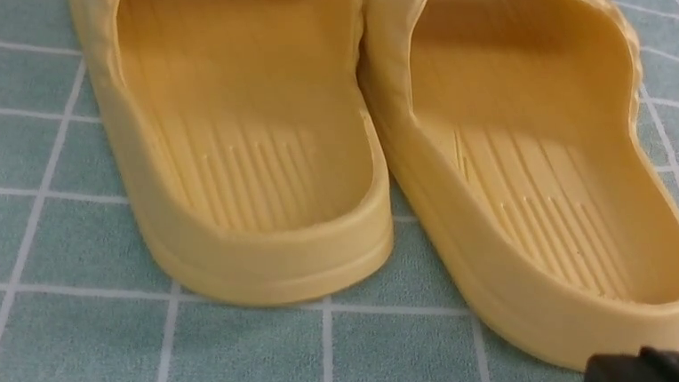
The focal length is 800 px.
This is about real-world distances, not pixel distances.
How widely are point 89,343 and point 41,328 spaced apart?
0.049ft

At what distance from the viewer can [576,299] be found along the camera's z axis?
0.757 ft

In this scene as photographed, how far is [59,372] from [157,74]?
0.122 meters

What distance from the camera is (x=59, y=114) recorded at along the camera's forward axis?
0.296m

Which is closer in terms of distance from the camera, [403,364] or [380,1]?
[403,364]

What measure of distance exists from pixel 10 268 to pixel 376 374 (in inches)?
4.58

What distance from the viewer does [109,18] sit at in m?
0.269

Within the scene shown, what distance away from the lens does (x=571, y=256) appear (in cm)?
26.3

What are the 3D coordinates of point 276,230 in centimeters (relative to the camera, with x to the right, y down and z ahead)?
(-2.0, 1.2, 25.0)

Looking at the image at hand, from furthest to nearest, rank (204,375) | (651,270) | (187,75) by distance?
(187,75), (651,270), (204,375)

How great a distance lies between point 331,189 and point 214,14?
11.0cm

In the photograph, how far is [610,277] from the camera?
257 millimetres

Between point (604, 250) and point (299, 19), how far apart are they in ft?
0.500

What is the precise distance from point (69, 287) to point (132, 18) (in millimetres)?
128

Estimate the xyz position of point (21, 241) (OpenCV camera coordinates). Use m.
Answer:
(-0.100, 0.016, 0.252)

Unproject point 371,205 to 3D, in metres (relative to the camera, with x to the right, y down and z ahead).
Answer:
(0.010, 0.005, 0.246)

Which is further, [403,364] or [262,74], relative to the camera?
[262,74]

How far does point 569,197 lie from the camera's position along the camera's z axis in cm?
28.3

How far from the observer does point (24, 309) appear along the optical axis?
0.235m

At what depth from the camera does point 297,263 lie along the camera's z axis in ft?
0.756

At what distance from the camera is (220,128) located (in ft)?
0.924

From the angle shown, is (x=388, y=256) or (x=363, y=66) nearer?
(x=388, y=256)

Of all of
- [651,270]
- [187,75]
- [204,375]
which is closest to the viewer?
[204,375]
